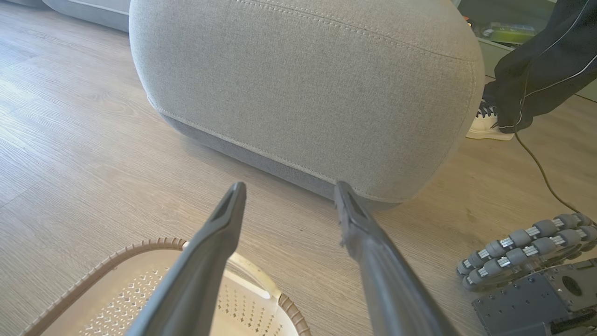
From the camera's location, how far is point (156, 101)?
1.487ft

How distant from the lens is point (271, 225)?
448 millimetres

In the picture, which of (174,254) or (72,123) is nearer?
(174,254)

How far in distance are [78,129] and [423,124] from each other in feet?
2.428

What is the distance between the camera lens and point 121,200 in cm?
42.8

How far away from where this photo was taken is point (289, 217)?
1.527ft

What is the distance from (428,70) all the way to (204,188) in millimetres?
438

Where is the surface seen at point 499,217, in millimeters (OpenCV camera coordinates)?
(514, 144, 561)

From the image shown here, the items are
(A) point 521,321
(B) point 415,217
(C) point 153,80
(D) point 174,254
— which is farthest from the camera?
(B) point 415,217

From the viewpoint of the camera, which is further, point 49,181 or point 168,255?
point 49,181

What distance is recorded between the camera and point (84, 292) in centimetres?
20.6

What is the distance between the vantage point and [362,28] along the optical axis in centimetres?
26.7

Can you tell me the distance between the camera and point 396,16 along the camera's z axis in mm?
277

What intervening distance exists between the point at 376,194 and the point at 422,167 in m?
0.083

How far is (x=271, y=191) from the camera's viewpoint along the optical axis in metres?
0.502

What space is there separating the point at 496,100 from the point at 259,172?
83.0 cm

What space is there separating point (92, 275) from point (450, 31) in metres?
0.474

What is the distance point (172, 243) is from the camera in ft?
0.780

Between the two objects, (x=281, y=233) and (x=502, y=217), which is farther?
(x=502, y=217)

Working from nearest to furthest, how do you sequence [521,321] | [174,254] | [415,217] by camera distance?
[174,254], [521,321], [415,217]

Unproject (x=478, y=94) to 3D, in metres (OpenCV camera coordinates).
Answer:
(0.228, -0.084, 0.280)

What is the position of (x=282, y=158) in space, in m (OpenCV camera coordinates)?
(-0.026, -0.004, 0.406)

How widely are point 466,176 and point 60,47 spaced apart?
1467 mm
